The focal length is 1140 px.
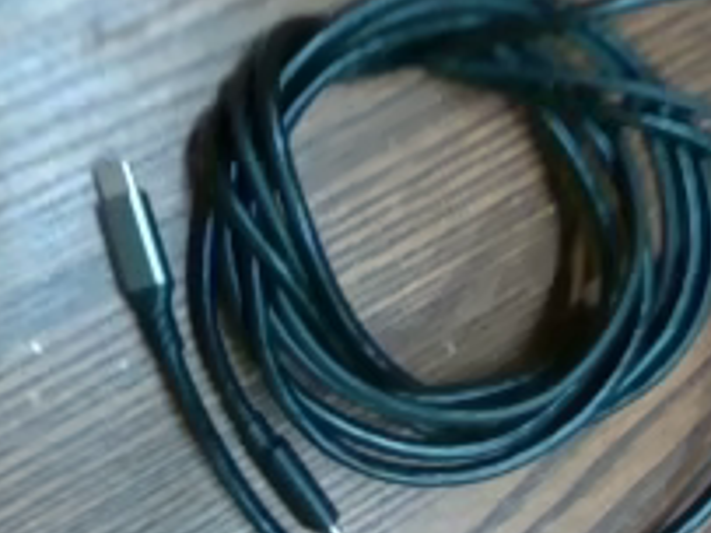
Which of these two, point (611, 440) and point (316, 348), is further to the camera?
point (611, 440)

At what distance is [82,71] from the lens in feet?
0.796

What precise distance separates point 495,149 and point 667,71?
5.3 centimetres

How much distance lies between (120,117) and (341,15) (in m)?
0.053

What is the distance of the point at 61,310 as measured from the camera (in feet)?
0.797

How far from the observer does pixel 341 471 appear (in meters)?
0.270

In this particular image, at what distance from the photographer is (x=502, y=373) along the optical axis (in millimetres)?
284

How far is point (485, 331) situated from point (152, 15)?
0.110 m

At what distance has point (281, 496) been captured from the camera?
0.854 ft

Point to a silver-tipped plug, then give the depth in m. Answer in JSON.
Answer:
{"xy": [124, 212], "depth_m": 0.245}

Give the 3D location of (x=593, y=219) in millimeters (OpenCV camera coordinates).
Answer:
(57, -12, 285)

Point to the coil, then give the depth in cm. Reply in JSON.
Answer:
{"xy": [446, 19], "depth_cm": 25.6}

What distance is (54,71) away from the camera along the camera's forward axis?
0.240 m

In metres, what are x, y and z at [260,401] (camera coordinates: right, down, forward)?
(-0.022, 0.030, 0.261)

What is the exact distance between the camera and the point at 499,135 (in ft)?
0.925

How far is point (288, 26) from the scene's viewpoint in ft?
0.838

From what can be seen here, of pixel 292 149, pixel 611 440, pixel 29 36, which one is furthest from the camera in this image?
pixel 611 440

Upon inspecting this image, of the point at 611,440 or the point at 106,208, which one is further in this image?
the point at 611,440

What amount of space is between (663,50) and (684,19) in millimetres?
11
